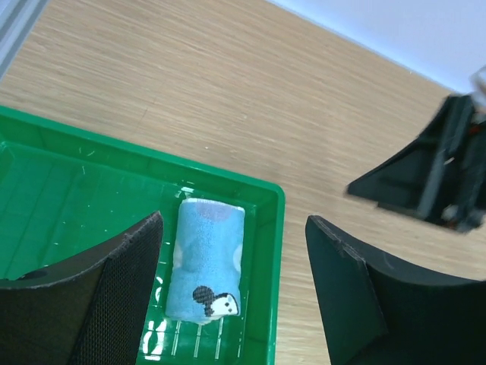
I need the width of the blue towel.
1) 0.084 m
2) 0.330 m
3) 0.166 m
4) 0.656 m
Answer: 1
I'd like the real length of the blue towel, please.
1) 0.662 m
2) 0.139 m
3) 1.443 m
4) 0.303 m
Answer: 2
